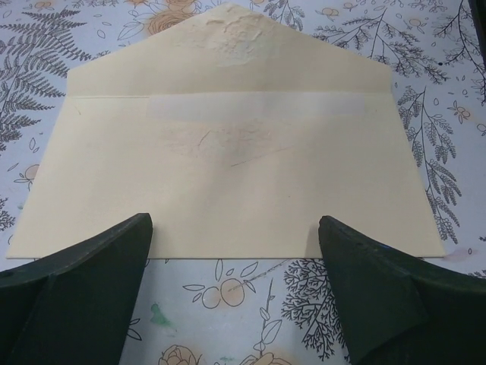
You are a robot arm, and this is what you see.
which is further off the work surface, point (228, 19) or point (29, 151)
Of point (228, 19) and point (29, 151), point (228, 19) is higher.
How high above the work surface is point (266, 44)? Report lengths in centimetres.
Point (266, 44) is 1.8 centimetres above the work surface.
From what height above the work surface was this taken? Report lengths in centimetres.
The camera is 14.6 centimetres above the work surface.
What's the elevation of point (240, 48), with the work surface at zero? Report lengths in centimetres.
Point (240, 48) is 1.8 centimetres above the work surface.
